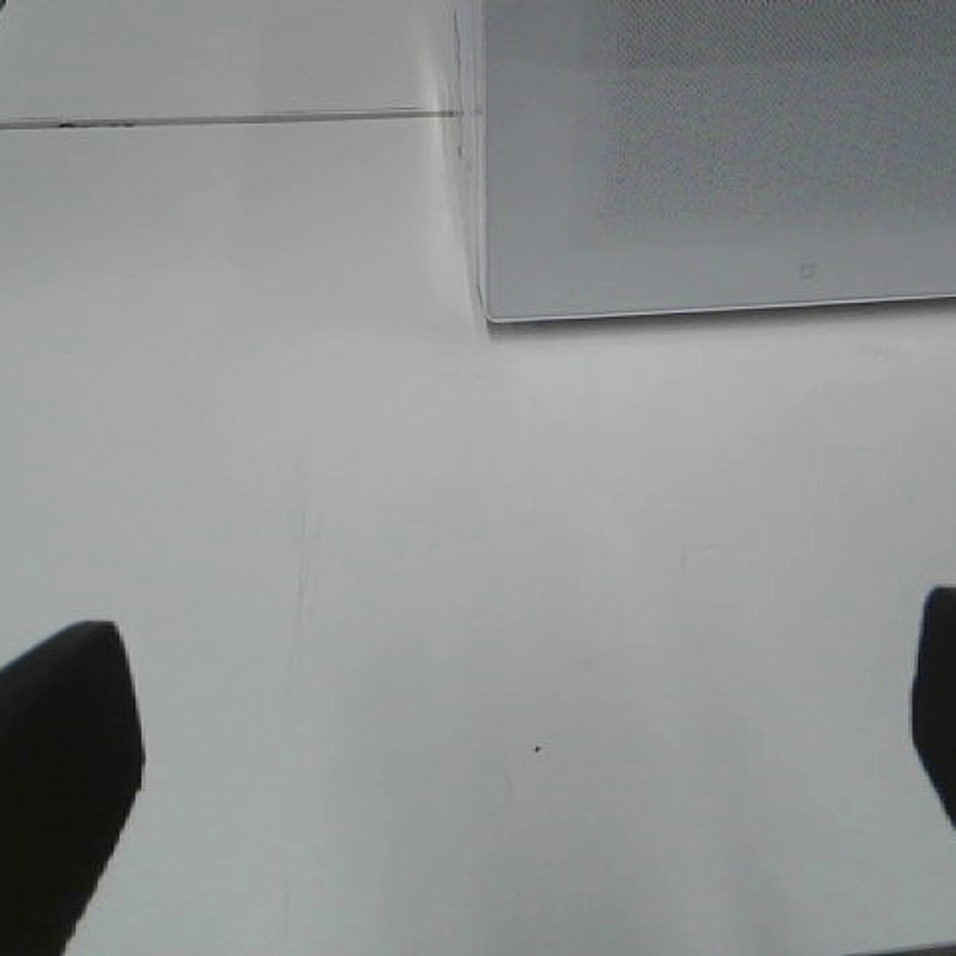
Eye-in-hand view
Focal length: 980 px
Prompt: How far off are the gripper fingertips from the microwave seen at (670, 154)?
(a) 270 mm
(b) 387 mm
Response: (b) 387 mm

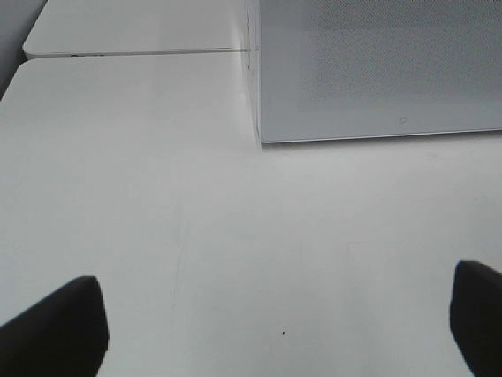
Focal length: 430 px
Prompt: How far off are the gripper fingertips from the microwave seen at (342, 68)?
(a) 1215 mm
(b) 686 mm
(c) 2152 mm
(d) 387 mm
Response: (d) 387 mm

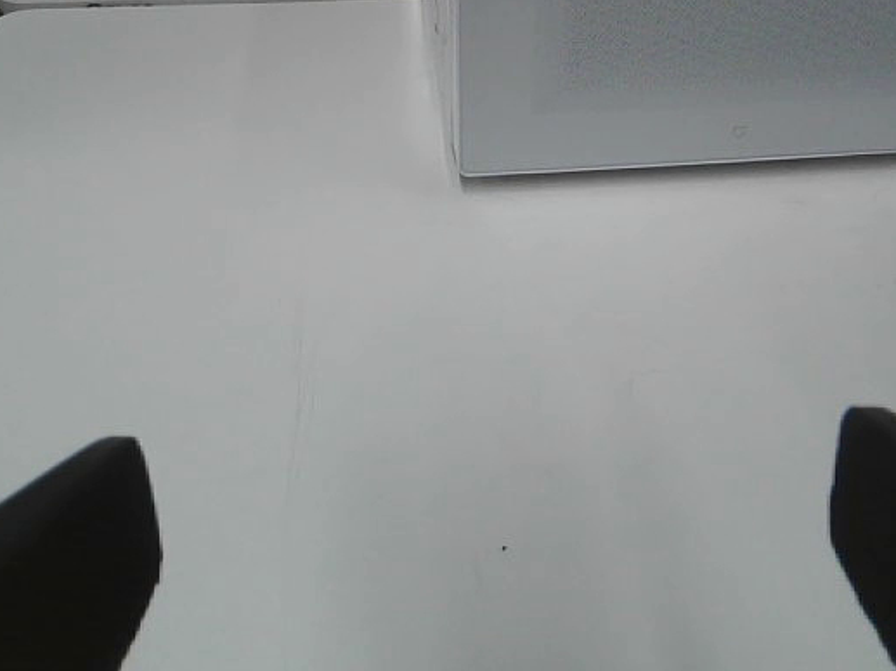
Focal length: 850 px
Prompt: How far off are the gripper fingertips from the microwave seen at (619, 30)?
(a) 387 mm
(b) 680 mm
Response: (a) 387 mm

